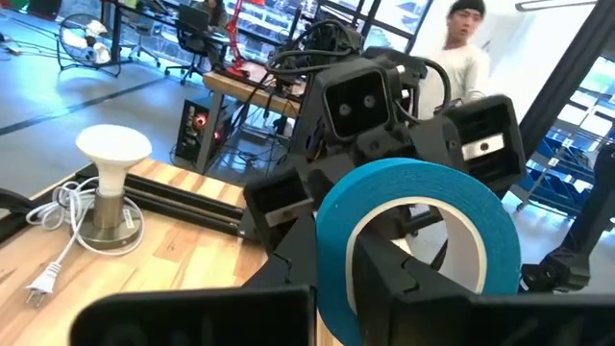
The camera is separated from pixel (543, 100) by 50cm.
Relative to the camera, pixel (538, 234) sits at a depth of 355cm.
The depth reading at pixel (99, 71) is 363cm.
